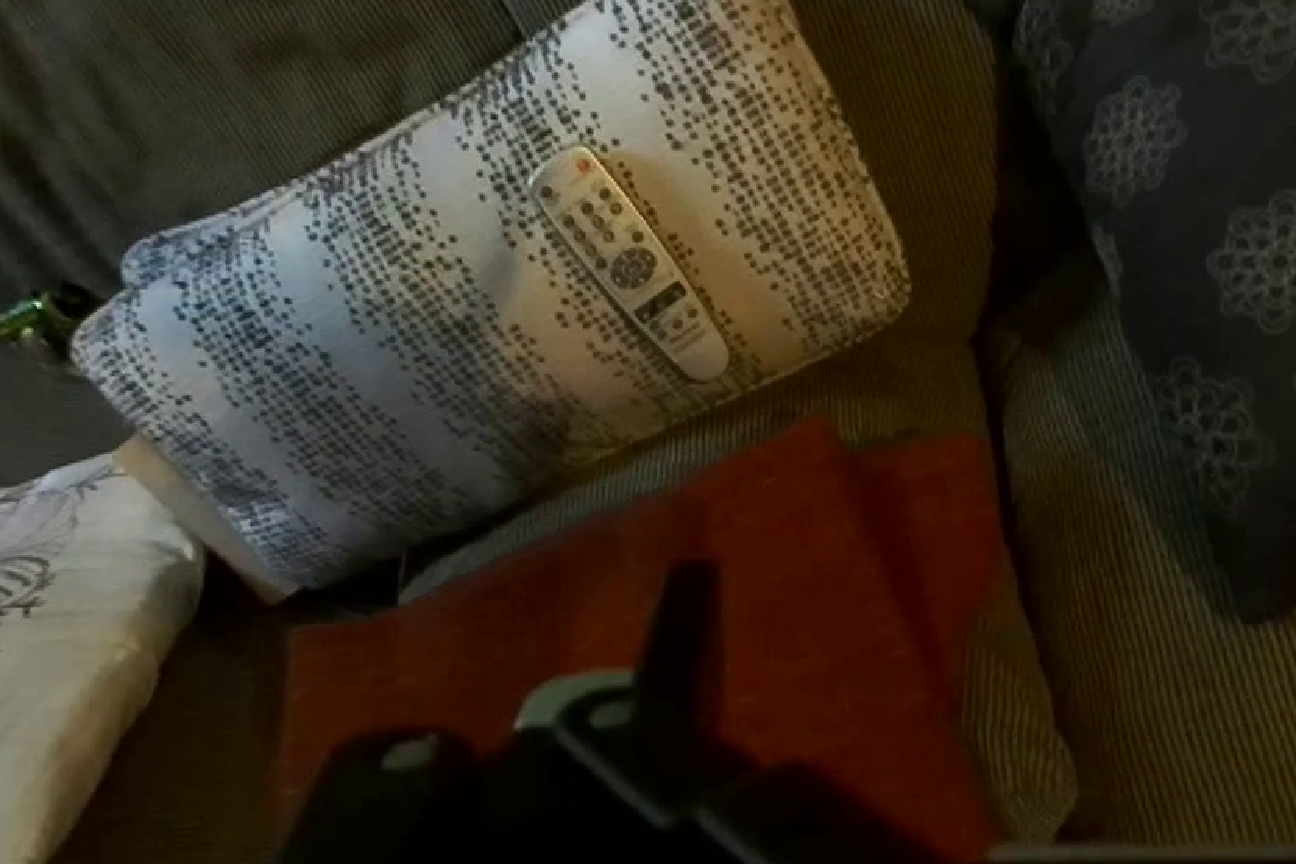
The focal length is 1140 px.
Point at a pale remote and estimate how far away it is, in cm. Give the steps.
Pixel: (571, 186)
Opposite edges: (552, 159), (715, 376)
Size in pixels = sqrt((715 - 552)^2 + (376 - 159)^2) = 271 px
Real size: about 16.5 cm
Distance = focal length * real size / size in pixels = 1140 * 16.5 / 271 = 69.4 cm
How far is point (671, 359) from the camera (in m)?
0.73
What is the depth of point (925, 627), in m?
0.64
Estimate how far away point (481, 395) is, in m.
0.76
